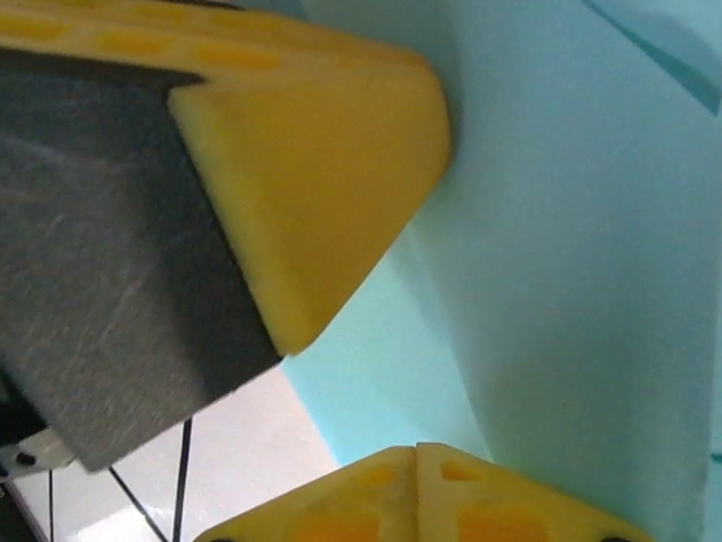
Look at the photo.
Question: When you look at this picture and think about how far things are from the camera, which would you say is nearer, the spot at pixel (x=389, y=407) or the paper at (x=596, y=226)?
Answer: the paper at (x=596, y=226)

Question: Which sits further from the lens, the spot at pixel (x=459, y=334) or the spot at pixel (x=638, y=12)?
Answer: the spot at pixel (x=459, y=334)

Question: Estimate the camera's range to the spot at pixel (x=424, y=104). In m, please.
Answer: approx. 0.078 m

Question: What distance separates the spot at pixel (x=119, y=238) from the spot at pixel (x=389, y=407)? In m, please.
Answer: approx. 0.065 m

